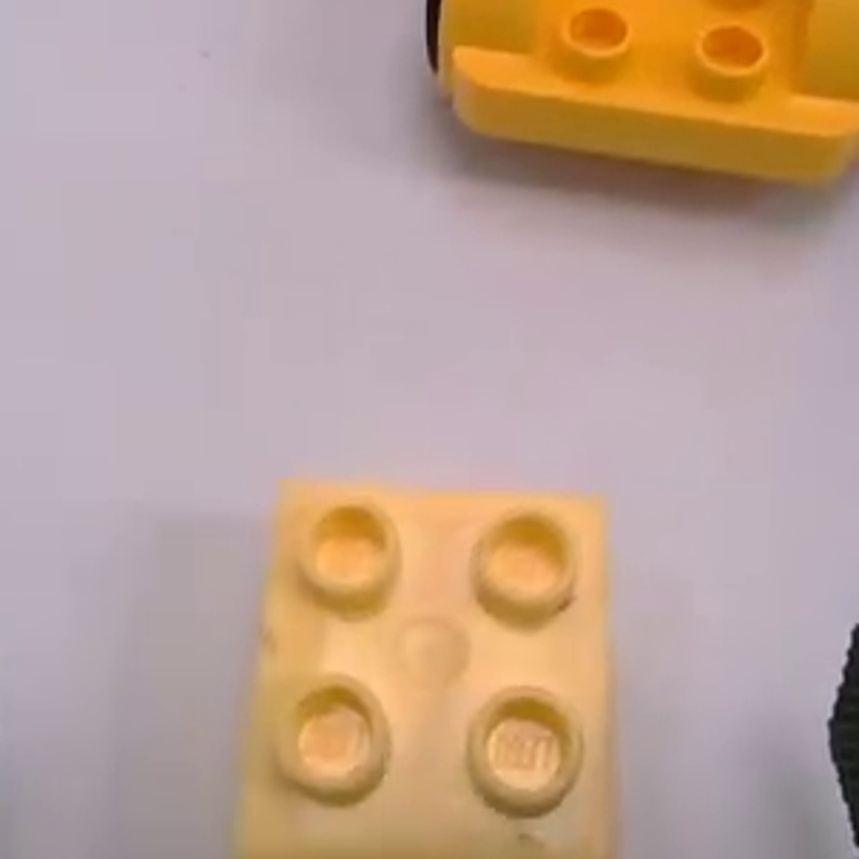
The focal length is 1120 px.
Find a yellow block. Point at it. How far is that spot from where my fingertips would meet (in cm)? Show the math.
Where the fingertips would meet: at (411, 686), depth ≈ 9.5 cm
Yellow block: at (428, 755), depth ≈ 9.4 cm
Ahead = object depth - fingertip depth = 9.4 - 9.5 = -0.1 cm
Right of the fingertips ≈ 0.1 cm
Down from the fingertips ≈ 0.6 cm
Distance = √(ahead² + right² + down²) = √((-0.1)² + 0.1² + 0.6²) = 0.6 cm
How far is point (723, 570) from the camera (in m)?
0.12
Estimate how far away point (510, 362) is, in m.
0.14
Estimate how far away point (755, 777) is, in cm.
11.2
